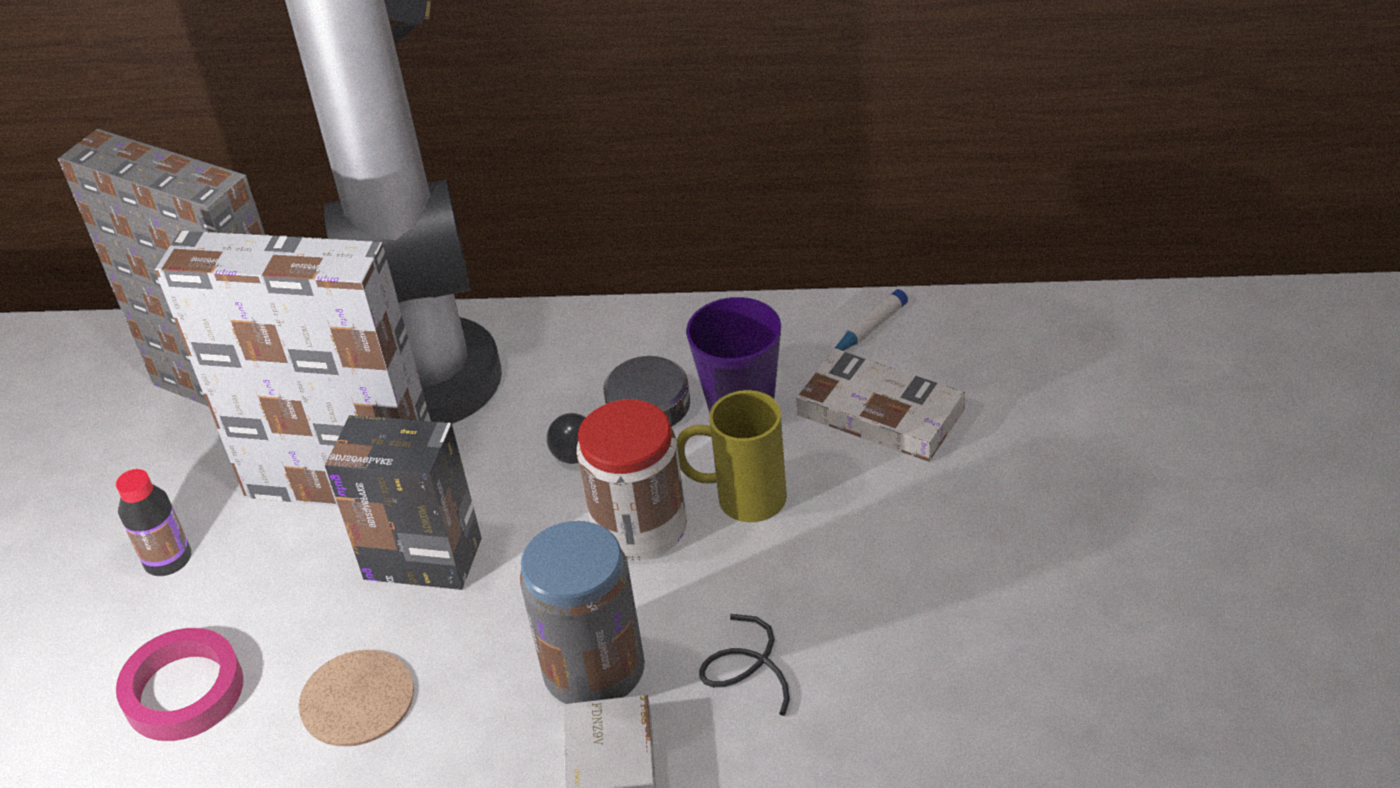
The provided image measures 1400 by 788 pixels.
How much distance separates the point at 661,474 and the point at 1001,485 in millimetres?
332

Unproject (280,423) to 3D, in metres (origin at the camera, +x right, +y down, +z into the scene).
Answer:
(-0.390, 0.027, 1.597)

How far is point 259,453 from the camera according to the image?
1.63 meters

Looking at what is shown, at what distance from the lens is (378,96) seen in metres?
1.52

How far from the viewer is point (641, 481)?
1.51m

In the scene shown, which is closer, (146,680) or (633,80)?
(146,680)

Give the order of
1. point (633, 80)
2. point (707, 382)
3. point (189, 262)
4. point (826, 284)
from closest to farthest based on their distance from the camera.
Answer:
point (189, 262) → point (707, 382) → point (633, 80) → point (826, 284)

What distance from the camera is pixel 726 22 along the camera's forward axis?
1.91 meters

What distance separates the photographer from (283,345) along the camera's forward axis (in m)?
1.52

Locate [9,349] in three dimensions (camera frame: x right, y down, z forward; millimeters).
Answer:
(-757, -49, 1883)

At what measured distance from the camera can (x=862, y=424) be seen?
1.66 m

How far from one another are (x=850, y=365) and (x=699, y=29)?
1.505 ft

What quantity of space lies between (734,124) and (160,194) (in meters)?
0.70

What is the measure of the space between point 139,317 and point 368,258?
0.39 m

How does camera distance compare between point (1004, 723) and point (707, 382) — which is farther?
point (707, 382)

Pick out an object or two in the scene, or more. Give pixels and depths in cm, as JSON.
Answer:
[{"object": "coaster", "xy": [356, 698], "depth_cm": 149.4}, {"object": "box", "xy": [881, 404], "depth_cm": 166.9}]

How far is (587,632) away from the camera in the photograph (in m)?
1.39

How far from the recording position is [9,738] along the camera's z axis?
1.50 meters
